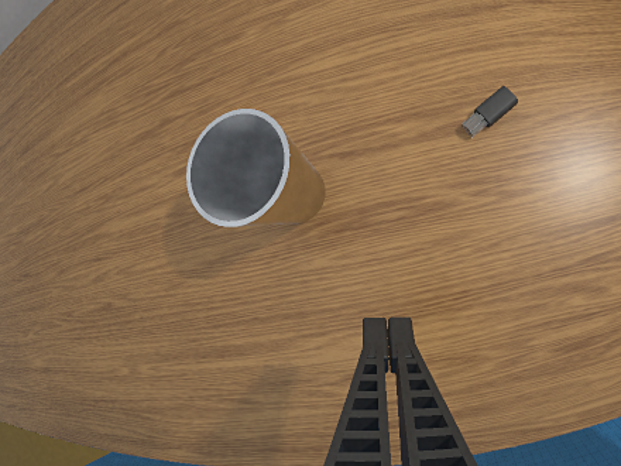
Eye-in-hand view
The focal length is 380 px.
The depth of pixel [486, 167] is 24.5 centimetres.
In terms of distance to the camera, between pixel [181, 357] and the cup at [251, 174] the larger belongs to pixel [181, 357].
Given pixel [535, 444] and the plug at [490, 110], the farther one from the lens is pixel [535, 444].
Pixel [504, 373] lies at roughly 23.0 centimetres from the camera.
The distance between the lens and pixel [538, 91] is 23.3 centimetres.
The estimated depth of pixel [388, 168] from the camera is 26.9 centimetres.
